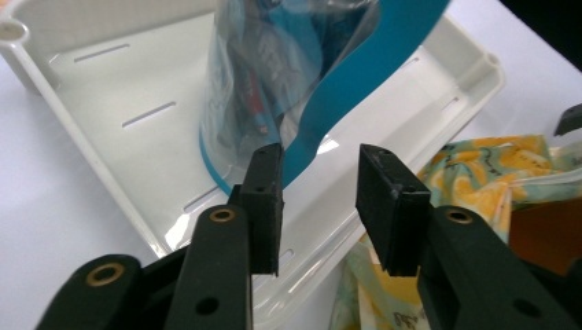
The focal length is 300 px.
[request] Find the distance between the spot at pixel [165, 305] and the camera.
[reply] about 6.3 centimeters
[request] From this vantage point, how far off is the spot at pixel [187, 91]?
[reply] about 20.0 centimeters
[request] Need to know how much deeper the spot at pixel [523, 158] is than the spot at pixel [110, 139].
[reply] about 2.8 centimeters
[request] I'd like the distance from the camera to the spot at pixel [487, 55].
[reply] about 27.5 centimeters
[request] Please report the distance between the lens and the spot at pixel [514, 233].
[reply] about 21.6 centimeters
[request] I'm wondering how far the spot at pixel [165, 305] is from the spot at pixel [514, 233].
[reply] about 24.5 centimeters
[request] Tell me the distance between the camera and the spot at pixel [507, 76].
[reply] about 34.1 centimeters
